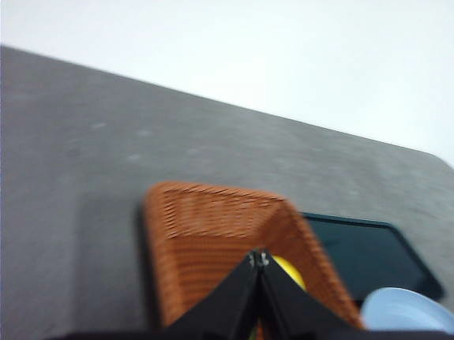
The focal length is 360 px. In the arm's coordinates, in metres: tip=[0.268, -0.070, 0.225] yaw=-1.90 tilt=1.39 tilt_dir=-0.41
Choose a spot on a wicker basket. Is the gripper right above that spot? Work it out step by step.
Wicker basket: pixel (204, 226)
Going straight down, the gripper lands: below the image
Gap right in the image ~ 0.005 m
Gap up in the image ~ 0.248 m
Image right, in the arm's axes = (cos(yaw), sin(yaw)) = (cos(-1.90), sin(-1.90)) = (-0.323, -0.946)
Image up, in the arm's axes = (-sin(yaw), cos(yaw)) = (0.946, -0.323)
Move = gap right * image right + gap up * image up = 0.005 * (-0.323, -0.946) + 0.248 * (0.946, -0.323) = (0.233, -0.085) m
Target = tip + move = (0.268, -0.070) + (0.233, -0.085) = (0.501, -0.155) m
Distance to move = sqrt(0.233**2 + (-0.085)**2) = 0.248 m
Lined up (within 0.02 m)? 0.248 >= 0.02, so no
